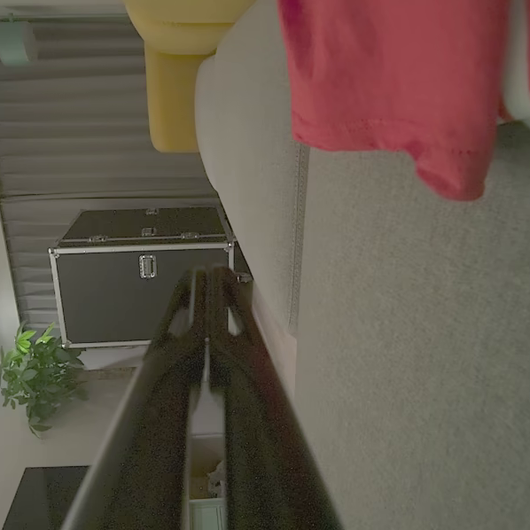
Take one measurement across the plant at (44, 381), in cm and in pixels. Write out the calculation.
Physical size ≈ 60.6 cm
Opposite edges: (13, 349), (65, 403)
Size in the image = √((65 - 13)² + (403 - 349)²) = 75 px
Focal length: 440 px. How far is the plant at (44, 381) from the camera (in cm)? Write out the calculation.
Distance from the camera = focal length · physical size / size in the image = 440 · 60.6 / 75 = 355.5 cm
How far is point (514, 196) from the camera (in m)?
0.14
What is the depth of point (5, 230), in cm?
386.0
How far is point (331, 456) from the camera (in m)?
0.32
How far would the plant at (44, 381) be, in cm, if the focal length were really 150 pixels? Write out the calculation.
Distance from the camera = focal length · physical size / size in the image = 150 · 60.6 / 75 = 121.2 cm
